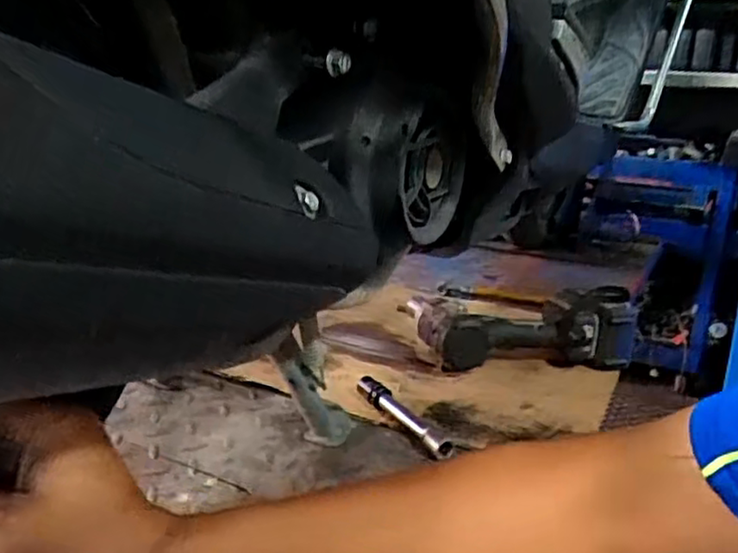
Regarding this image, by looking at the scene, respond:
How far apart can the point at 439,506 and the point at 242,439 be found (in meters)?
0.311

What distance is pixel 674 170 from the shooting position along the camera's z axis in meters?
1.962

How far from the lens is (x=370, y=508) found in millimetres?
366

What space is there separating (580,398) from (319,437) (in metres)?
0.302

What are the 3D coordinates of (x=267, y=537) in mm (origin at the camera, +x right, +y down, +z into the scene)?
(-52, 134, 347)

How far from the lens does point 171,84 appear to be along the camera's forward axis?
1.401 ft

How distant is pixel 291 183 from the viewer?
321 mm

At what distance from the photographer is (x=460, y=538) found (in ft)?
1.189

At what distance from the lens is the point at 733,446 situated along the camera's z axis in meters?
0.319

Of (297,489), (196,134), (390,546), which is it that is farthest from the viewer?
(297,489)

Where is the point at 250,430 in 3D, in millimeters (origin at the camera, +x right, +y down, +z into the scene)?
(-115, 150, 655)

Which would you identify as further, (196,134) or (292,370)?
(292,370)

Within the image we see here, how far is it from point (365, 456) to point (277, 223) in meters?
0.388

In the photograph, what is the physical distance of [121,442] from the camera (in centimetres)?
60.9

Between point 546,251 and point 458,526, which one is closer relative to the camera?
point 458,526

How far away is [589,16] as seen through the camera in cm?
109.7

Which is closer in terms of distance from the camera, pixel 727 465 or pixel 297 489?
pixel 727 465

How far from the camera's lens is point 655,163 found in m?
1.928

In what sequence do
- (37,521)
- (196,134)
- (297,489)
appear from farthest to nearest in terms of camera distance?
1. (297,489)
2. (37,521)
3. (196,134)

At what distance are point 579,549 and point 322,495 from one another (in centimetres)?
14.1

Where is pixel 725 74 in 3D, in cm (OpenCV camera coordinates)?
(101.3, -57.5, 191.6)

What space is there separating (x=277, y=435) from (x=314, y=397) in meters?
0.063

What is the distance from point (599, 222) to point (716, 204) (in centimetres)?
57.2
